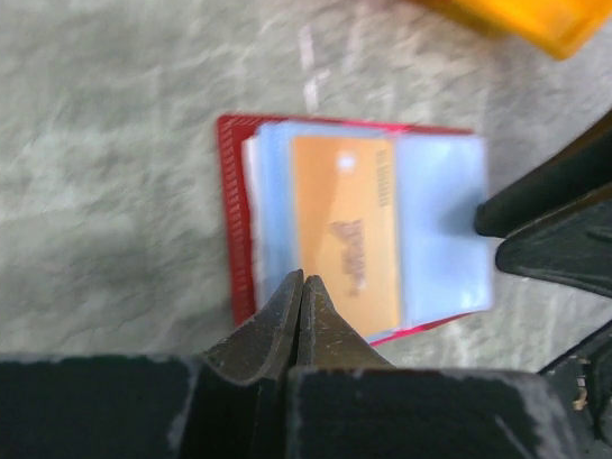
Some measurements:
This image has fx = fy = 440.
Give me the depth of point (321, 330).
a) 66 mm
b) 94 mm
b
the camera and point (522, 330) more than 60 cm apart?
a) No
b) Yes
a
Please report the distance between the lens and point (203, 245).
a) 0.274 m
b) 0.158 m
b
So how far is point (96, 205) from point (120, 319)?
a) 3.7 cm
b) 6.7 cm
a
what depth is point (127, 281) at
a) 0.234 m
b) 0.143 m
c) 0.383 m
b
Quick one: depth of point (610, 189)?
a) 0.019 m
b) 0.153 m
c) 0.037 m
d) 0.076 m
b
